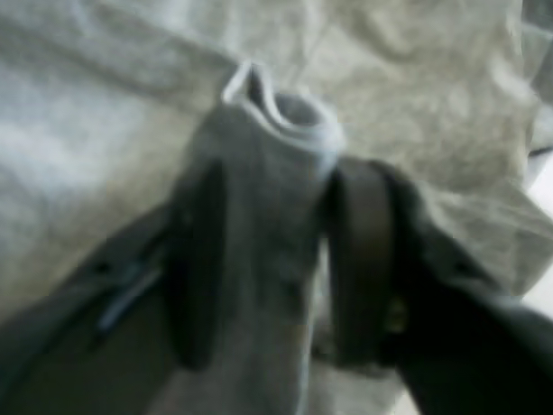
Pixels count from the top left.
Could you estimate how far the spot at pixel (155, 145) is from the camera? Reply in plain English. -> Around 0.149 metres.
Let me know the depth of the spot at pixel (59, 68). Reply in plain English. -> The spot at pixel (59, 68) sits about 0.151 metres away.
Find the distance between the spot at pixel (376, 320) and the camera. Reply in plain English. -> The depth is 0.093 metres.
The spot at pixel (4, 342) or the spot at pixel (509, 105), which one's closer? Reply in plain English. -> The spot at pixel (4, 342) is closest.
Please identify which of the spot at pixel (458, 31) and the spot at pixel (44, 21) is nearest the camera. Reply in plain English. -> The spot at pixel (44, 21) is the nearer one.
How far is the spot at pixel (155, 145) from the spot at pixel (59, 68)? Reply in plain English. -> Estimated: 0.038 metres.
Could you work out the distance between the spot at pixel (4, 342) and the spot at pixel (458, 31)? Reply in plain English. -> About 0.211 metres.
